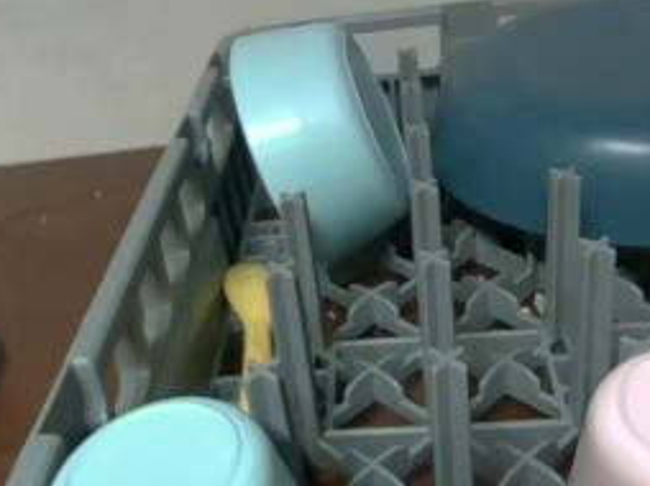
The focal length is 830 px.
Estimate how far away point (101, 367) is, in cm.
25.1
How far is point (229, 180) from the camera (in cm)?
44.6
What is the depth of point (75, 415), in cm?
23.9
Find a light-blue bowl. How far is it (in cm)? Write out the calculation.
Location: (318, 124)
Opposite edges: (277, 32), (368, 244)
Apparent size = √((368 − 277)² + (244 − 32)²) = 231 px
Actual size ≈ 10.6 cm
Depth = focal length × actual size / apparent size = 830 × 10.6 / 231 = 38.1 cm
